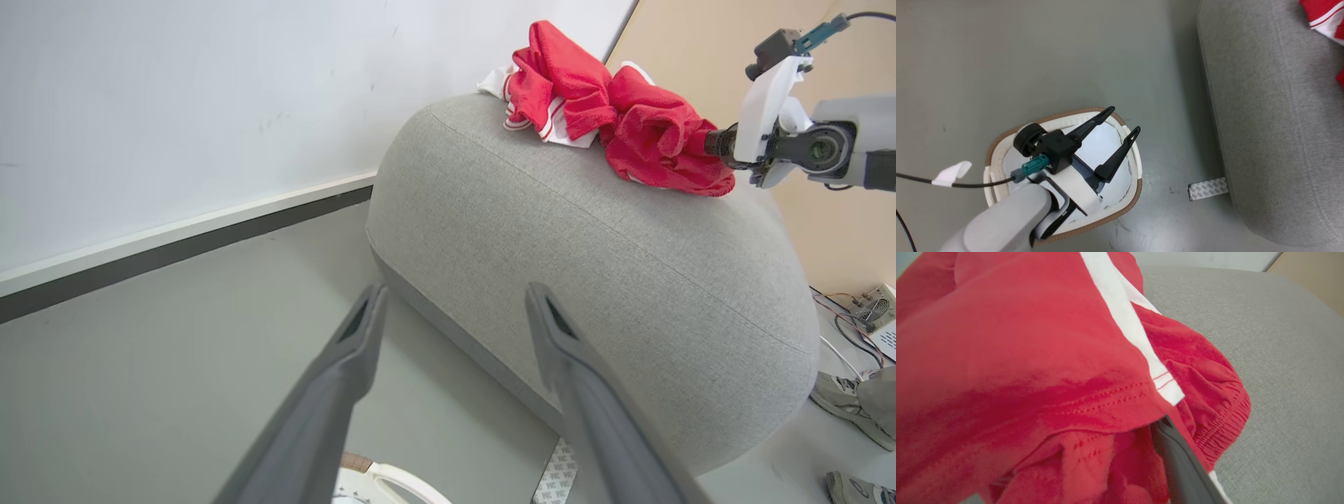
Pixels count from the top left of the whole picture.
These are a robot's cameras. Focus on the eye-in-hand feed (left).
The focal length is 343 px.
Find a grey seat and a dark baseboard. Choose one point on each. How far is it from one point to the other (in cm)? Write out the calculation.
Grey seat: at (595, 265), depth: about 34.7 cm
Dark baseboard: at (176, 249), depth: about 51.8 cm
Gap across the image: about 57.1 cm
Depth gap = 51.8 - 34.7 = 17.1 cm
Total distance = sqrt(gap across the image^2 + depth gap^2) = sqrt(57.1^2 + 17.1^2) = 59.6 cm
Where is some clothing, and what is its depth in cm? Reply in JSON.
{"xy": [602, 113], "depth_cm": 37.7}
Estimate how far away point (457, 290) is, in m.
0.450
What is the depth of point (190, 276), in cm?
52.1
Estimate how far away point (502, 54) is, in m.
0.863
